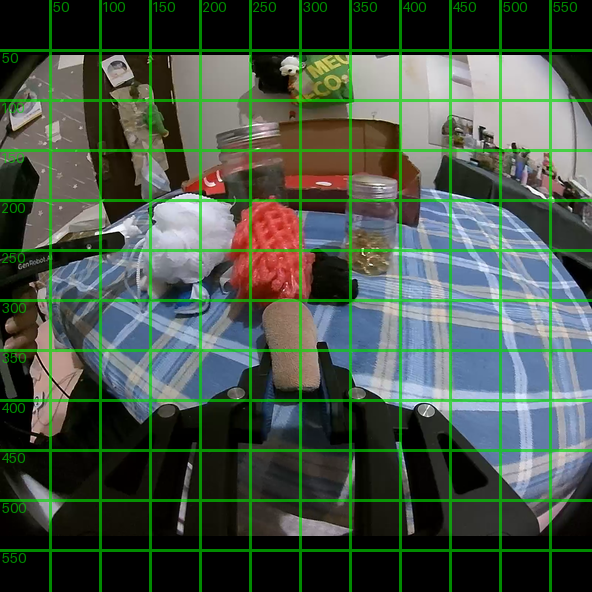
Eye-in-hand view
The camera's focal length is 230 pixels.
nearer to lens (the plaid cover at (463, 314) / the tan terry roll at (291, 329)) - The tan terry roll
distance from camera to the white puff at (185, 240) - 5.9 inches
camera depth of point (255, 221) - 5.4 inches
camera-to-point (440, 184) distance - 40.7 inches
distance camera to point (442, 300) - 5.9 inches
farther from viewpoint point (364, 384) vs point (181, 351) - Point (181, 351)
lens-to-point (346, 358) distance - 5.0 inches
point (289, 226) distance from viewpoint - 5.6 inches
